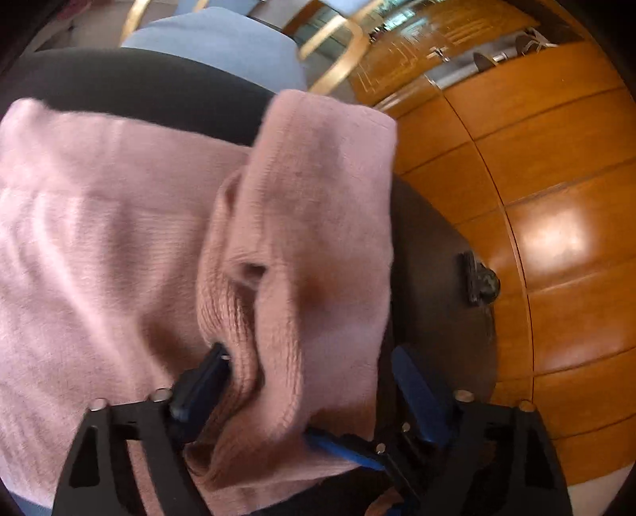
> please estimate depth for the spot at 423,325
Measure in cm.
37.0cm
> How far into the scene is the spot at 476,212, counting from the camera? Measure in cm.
99.7cm
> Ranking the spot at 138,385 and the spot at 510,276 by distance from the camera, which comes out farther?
The spot at 510,276
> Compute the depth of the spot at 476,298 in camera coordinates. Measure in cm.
58.1cm
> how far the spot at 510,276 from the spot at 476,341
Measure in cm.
54.8cm
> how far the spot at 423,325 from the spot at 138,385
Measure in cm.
38.8cm
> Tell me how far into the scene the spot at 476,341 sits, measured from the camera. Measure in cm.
59.8cm
